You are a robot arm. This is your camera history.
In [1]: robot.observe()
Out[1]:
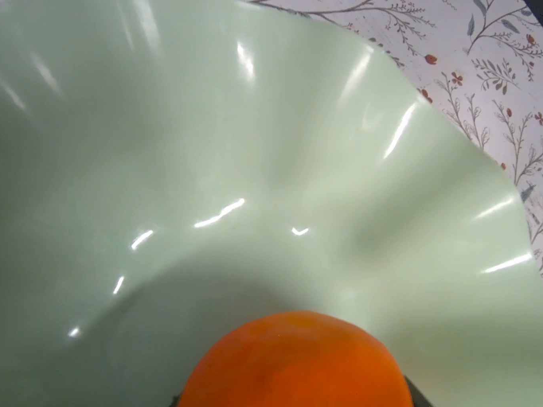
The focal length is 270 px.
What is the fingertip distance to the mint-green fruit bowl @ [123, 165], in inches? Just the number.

3.8

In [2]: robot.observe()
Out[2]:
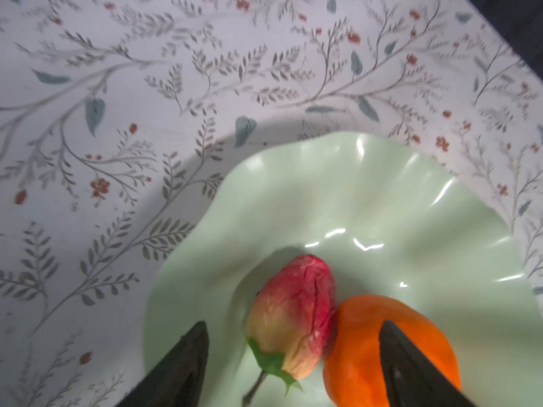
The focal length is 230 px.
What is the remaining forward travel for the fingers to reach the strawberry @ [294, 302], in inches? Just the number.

1.2

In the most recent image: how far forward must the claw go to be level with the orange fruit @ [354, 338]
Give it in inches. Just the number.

0.7

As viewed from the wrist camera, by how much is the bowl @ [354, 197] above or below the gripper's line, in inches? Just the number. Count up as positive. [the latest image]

+0.5

